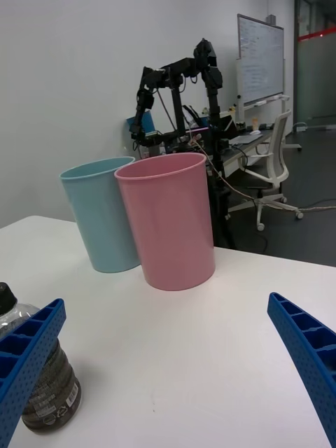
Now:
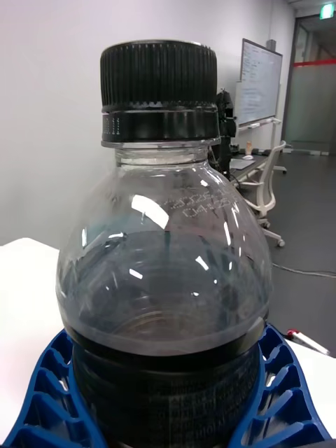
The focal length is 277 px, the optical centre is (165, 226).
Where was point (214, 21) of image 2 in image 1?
[206, 2]
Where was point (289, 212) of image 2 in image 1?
[306, 185]
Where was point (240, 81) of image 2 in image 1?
[240, 58]
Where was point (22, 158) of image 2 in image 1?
[29, 152]
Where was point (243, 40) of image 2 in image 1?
[238, 15]
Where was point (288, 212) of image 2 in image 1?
[305, 186]
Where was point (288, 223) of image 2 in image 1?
[306, 196]
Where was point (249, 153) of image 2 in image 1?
[256, 129]
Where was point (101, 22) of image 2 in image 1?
[90, 13]
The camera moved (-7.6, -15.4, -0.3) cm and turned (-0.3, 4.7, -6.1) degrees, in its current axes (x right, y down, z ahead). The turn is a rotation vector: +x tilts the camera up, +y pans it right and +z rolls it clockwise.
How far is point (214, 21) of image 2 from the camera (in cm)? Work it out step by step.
Same point in image 1: (206, 2)
Lens distortion: too large to triangulate
Depth by eye ≈ 290.5 cm
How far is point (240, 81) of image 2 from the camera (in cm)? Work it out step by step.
Same point in image 1: (240, 58)
Lens distortion: small
With the camera's turn undone = (240, 58) rotated by (0.3, -4.7, 6.1) degrees = (233, 67)
Disparity in y = 67 − 81 = -14 px
Pixels from centre = 67 − 226 = -159 px
Depth = (focal length × move down − pixels from centre × move ahead) ÷ disparity = (277 × (-15.4) − (-159) × (-0.3)) ÷ (-14) = (-4265.8 − 47.7) ÷ (-14) = -4313.5 ÷ (-14) = 308.1 cm
